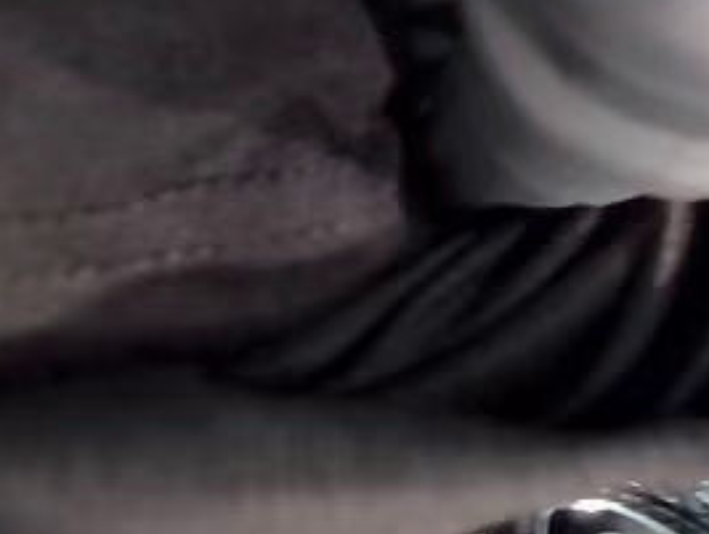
depth of pixel column 689, row 437
Use centimeters. Answer in JSON.
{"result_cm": 7.7}

How far is pixel column 551, row 176 from where the picture was taken in centimeters? Answer in JSON.
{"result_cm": 6.8}

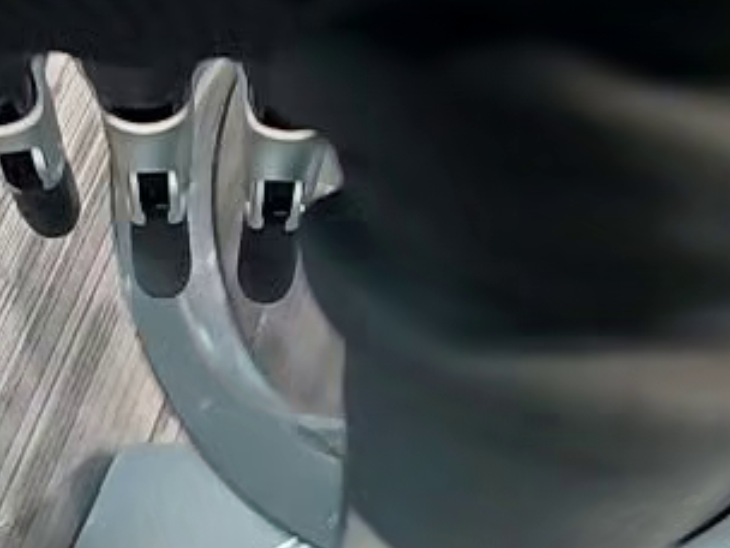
depth of pixel column 589, row 465
Use centimeters. Answer in JSON.
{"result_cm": 7.6}

How far is pixel column 404, row 246 from where the picture was taken in centimeters? Answer in JSON.
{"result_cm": 7.2}

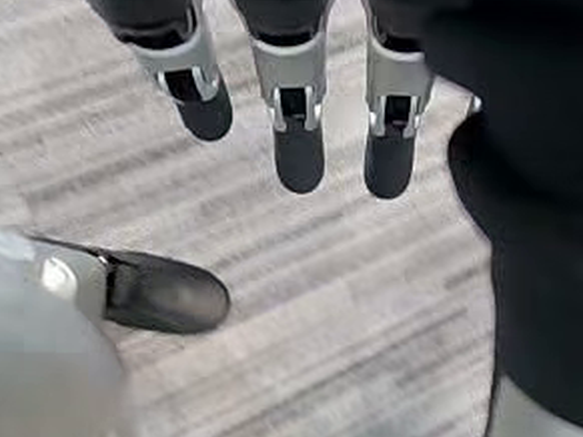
depth of pixel column 455, row 347
Use centimeters. Answer in JSON.
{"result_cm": 57.6}

How far is pixel column 221, row 15 from where the picture was taken in centimeters? Answer in JSON.
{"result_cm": 58.4}

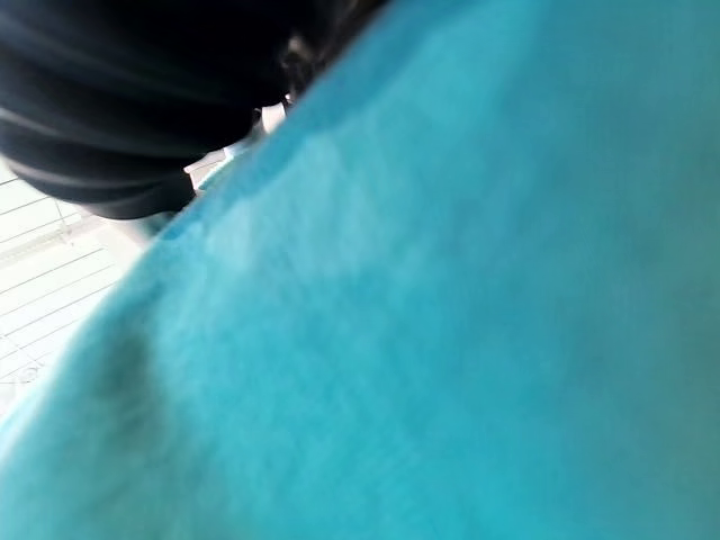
depth of pixel column 84, row 432
Use centimeters. Answer in JSON.
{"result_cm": 4.1}

How far is pixel column 406, row 492 from where the picture was taken in centimeters? Answer in JSON.
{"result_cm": 5.0}

